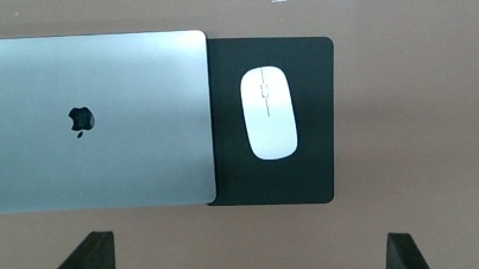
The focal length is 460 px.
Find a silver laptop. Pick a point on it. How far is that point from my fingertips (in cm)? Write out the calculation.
Where the fingertips would meet: pixel (251, 243), depth ≈ 16.4 cm
Silver laptop: pixel (93, 120), depth ≈ 54.6 cm
Ahead = object depth − fingertip depth = 54.6 − 16.4 = 38.2 cm
Right of the fingertips ≈ -21.2 cm
Down from the fingertips ≈ -0.1 cm
Straight-line distance = √(ahead² + right² + down²) = √(38.2² + (-21.2)² + (-0.1)²) = 43.7 cm
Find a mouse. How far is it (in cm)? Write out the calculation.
Pixel: (265, 91)
Edge pixels: (261, 67), (276, 158)
Span in pixels = √((276 − 261)² + (158 − 67)²) = 92 px
Physical span ≈ 11.1 cm
Distance from the camera = focal length × physical span ÷ span in pixels = 460 × 11.1 ÷ 92 = 55.5 cm
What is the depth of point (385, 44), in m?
0.556
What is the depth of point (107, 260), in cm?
14.6
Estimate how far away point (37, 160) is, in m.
0.550
